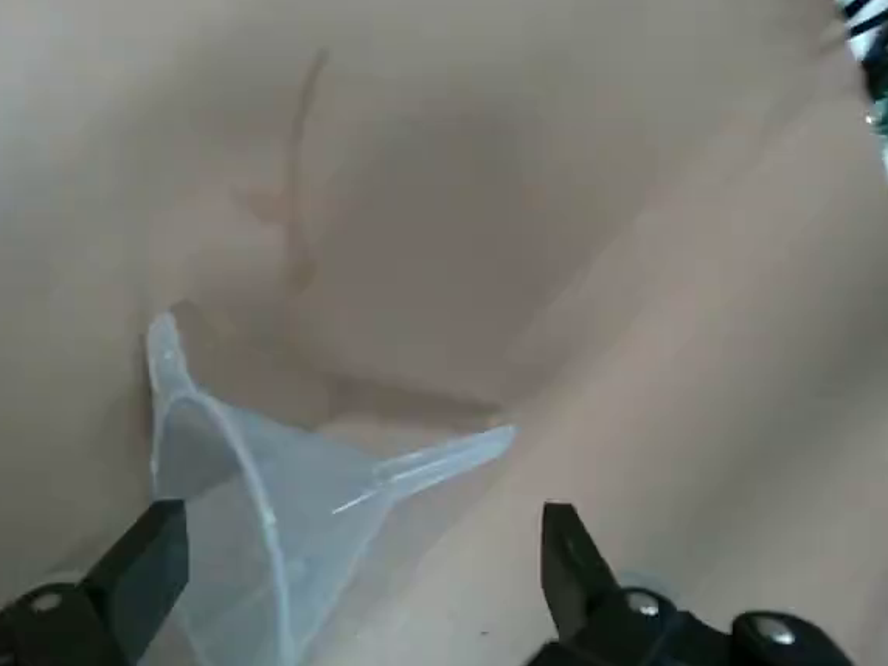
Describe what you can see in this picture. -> A translucent plastic funnel lies on its side on a plain beige surface, with two black gripper jaws at the bottom and part of a dark and white object in the top right corner.
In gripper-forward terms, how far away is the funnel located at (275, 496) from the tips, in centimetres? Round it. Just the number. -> 6
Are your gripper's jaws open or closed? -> Open
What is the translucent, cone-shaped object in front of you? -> It is a clear plastic funnel.
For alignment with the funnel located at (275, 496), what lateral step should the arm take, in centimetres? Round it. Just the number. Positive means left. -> 4
